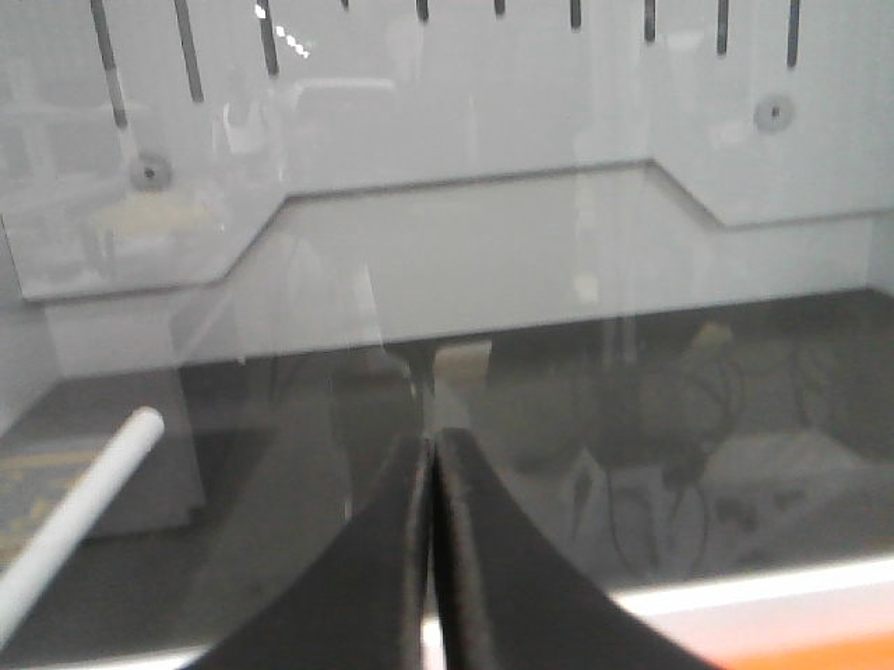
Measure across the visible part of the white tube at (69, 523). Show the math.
Real span ≈ 3.1 cm
Edges: (54, 511), (84, 534)
Apparent span = √((84 − 54)² + (534 − 511)²) = 38 px
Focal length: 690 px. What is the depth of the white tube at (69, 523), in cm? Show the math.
Depth = focal length × real span ÷ apparent span = 690 × 3.1 ÷ 38 = 56.3 cm
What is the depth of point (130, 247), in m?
0.921
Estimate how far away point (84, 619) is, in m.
0.503
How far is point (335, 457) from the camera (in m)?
0.703
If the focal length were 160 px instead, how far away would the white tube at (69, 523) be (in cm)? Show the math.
Depth = focal length × real span ÷ apparent span = 160 × 3.1 ÷ 38 = 13.1 cm
